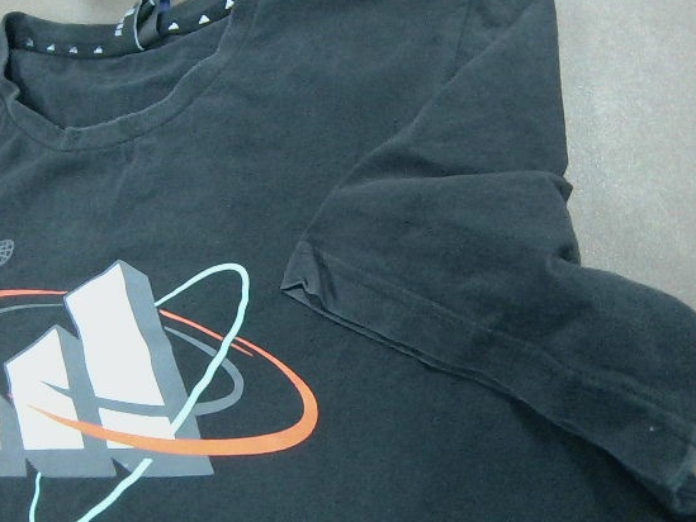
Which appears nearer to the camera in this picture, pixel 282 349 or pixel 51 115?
pixel 282 349

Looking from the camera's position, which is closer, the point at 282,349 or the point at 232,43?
the point at 282,349

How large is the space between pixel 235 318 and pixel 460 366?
0.115 m

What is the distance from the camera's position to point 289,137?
0.321m

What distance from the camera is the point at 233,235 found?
0.311m

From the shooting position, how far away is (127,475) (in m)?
0.283

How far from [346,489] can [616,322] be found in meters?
0.131

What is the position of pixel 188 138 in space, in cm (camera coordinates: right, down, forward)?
(-9.2, -7.1, 33.9)

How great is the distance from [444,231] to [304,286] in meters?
0.076

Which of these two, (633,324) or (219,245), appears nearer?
(633,324)

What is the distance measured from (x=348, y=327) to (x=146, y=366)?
108mm

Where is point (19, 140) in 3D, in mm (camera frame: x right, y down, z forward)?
(-211, -78, 375)

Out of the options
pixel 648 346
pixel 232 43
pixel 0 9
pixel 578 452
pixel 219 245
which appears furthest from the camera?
pixel 0 9

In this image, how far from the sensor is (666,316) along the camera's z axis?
203mm

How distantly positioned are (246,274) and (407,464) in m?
0.123

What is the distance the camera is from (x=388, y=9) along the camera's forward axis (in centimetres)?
33.2

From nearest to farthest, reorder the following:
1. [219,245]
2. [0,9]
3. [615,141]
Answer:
1. [615,141]
2. [219,245]
3. [0,9]

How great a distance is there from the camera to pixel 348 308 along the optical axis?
277 mm

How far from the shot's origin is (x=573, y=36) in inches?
11.79

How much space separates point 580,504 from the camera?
8.91 inches

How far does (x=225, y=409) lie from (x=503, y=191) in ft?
0.536

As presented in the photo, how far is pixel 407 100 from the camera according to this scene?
1.010ft

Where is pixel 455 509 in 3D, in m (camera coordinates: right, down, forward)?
(0.044, 0.102, 0.238)
